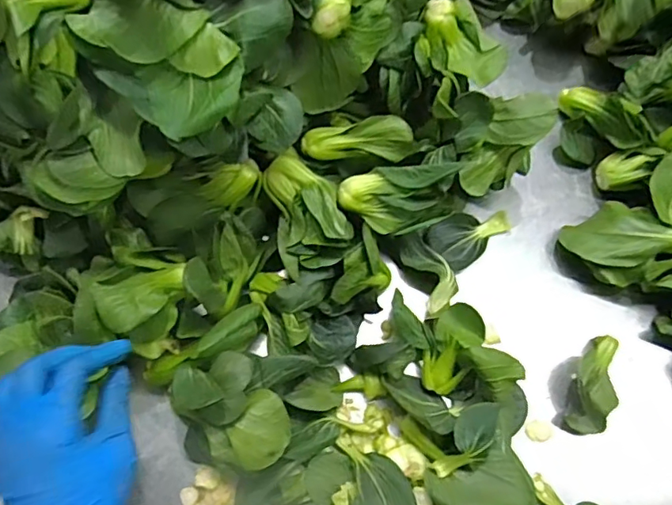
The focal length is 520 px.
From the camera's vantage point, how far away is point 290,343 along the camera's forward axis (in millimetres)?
425

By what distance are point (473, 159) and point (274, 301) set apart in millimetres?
220

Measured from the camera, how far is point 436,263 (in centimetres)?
48.3

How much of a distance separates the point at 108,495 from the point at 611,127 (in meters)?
0.528

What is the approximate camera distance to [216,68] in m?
0.354

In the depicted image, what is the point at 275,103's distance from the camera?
39.9 cm

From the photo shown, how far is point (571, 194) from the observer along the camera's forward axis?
1.779 feet

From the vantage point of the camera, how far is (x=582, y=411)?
449 millimetres

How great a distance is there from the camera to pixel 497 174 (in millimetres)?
486

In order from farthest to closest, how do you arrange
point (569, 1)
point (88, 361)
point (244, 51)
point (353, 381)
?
point (569, 1) > point (353, 381) > point (244, 51) > point (88, 361)

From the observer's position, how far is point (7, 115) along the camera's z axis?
1.169 ft

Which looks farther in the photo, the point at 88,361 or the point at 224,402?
the point at 224,402

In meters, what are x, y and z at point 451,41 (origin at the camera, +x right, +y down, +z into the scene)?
(0.108, -0.197, 0.489)

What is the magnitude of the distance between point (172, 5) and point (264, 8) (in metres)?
0.061

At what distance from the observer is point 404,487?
423 millimetres

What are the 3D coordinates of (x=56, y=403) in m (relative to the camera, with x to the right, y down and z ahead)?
(-0.158, 0.085, 0.294)

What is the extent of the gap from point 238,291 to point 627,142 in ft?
1.290

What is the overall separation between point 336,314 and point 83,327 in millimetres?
206

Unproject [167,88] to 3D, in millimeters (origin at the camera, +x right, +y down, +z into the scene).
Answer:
(-117, -114, 364)

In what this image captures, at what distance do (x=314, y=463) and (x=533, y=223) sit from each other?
0.314m

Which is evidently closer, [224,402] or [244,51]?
[244,51]

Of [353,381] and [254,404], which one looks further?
[353,381]

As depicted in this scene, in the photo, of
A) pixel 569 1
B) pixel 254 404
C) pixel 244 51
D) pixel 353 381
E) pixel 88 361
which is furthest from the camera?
pixel 569 1
